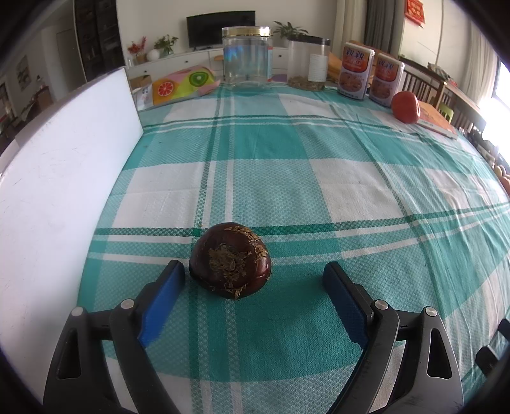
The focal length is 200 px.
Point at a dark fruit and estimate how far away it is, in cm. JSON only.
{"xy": [229, 262], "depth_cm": 9.6}
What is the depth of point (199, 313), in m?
0.099
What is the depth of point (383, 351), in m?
0.041
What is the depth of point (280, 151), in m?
0.188
